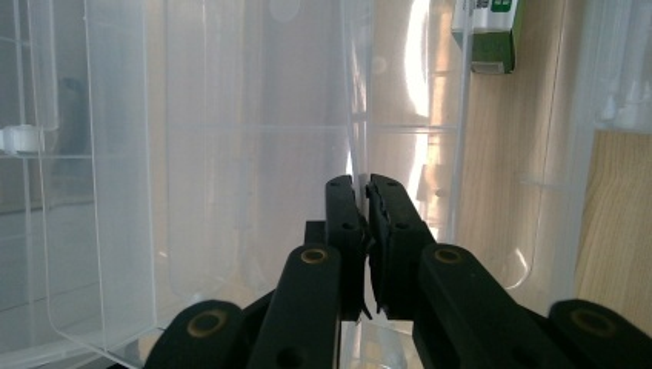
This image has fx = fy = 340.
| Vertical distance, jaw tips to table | 7 inches |
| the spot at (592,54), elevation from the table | 0 inches |
